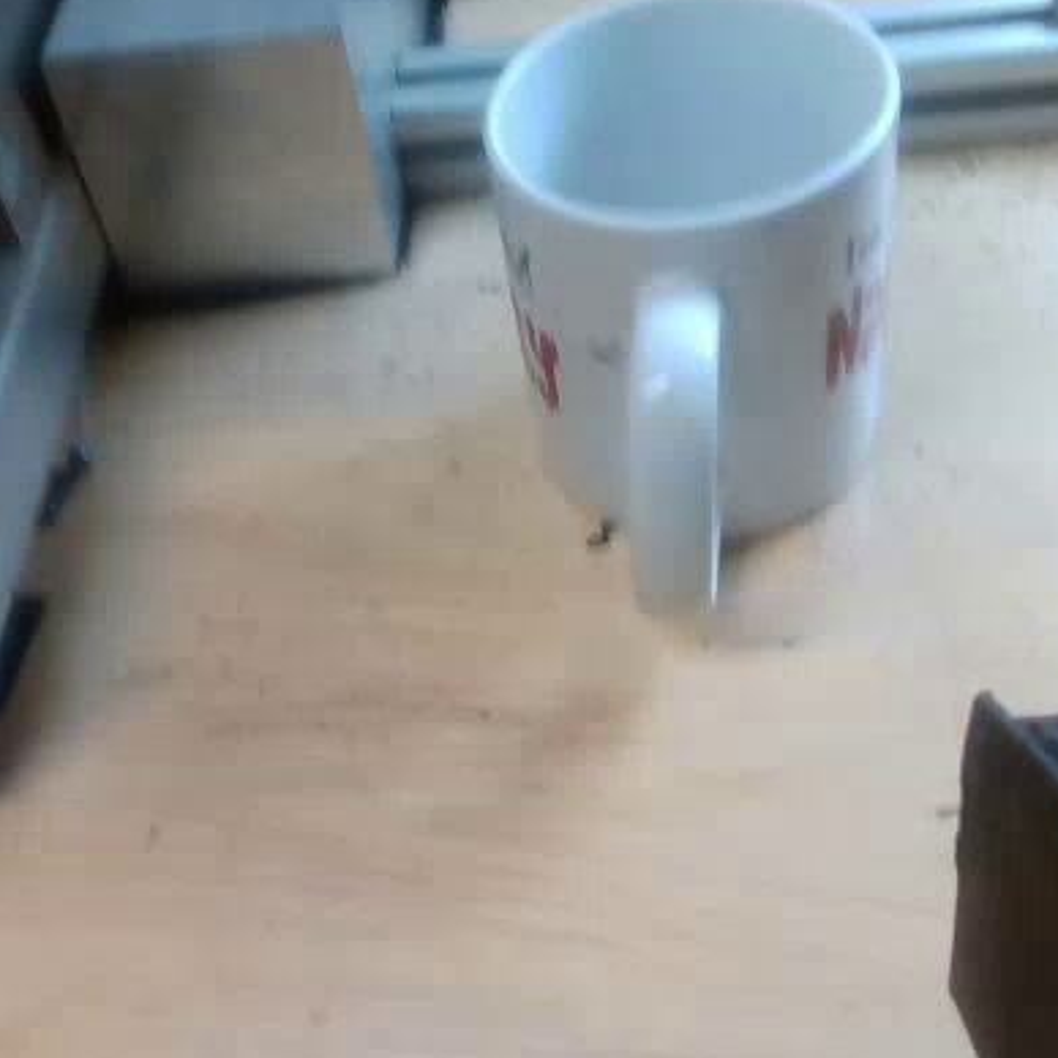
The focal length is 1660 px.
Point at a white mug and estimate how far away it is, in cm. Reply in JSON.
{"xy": [691, 143], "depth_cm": 38.0}
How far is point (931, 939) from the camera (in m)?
0.31
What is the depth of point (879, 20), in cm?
45.7
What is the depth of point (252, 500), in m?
0.41
